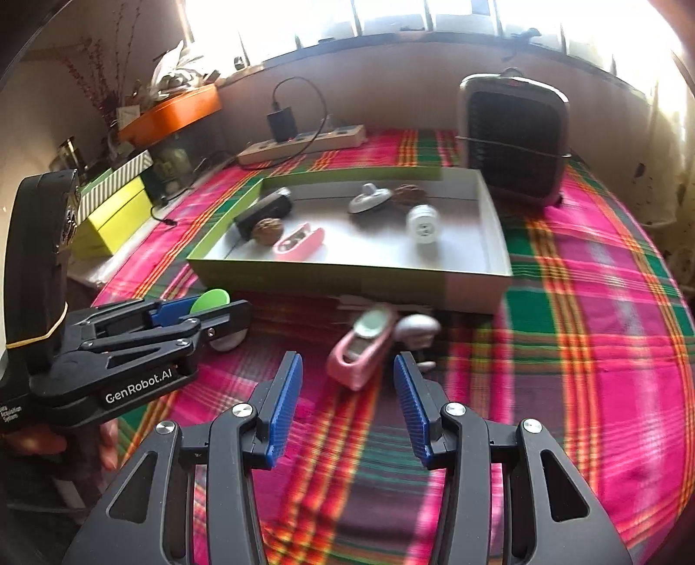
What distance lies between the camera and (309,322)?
17.8 centimetres

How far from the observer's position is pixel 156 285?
9.93 inches

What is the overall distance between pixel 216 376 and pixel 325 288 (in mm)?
97

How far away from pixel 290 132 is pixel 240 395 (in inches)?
18.89

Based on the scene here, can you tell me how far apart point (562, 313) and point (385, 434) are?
0.472 ft

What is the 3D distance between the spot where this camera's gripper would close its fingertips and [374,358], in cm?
1.9

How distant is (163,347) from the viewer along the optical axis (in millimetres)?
97

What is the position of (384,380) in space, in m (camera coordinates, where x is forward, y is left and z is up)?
(0.142, -0.022, -0.049)

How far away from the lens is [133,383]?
0.075 metres

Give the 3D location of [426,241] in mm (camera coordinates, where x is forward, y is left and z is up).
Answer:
(206, -65, 40)

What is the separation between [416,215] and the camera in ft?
0.638

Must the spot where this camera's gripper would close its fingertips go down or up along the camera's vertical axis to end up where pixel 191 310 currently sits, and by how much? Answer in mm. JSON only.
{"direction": "up", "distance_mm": 24}

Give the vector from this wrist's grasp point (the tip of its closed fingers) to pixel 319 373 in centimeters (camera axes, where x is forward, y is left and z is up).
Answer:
(2.2, 1.6, -1.1)

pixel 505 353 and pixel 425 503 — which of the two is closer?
pixel 425 503

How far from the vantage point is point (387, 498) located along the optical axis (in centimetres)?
9.7

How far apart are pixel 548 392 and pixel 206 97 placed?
73.6 cm

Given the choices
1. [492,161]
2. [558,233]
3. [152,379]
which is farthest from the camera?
[492,161]

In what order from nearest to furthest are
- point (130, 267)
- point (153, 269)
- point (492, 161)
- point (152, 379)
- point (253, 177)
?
point (152, 379), point (492, 161), point (153, 269), point (130, 267), point (253, 177)

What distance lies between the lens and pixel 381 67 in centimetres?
38.5

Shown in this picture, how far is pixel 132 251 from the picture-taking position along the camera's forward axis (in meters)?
0.348

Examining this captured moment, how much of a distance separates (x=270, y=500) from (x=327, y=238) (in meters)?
0.205

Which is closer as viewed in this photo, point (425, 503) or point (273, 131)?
point (425, 503)

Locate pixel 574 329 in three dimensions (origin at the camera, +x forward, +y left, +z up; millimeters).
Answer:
(130, -154, -25)

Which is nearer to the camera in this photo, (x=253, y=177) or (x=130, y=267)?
(x=130, y=267)

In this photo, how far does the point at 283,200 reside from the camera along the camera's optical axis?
0.855ft

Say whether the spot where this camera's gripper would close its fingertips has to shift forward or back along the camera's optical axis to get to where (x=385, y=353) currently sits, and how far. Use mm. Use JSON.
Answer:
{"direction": "forward", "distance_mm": 20}

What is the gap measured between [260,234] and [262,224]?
0.010m
